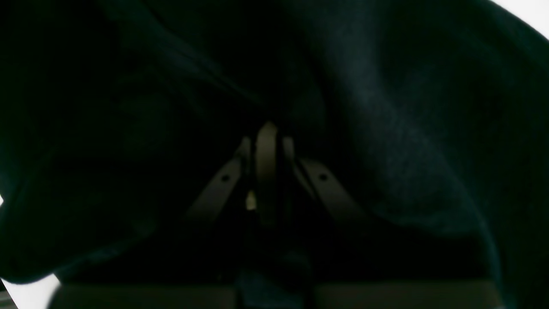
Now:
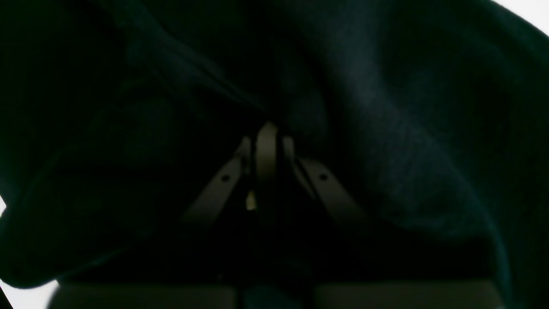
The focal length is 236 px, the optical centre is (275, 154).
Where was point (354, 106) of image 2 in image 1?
moved
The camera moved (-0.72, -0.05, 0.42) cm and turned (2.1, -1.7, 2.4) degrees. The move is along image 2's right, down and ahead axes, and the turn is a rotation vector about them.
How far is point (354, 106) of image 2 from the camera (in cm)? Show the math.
Same point in image 1: it moved, so can't triangulate
Estimated depth ~ 9.6 cm
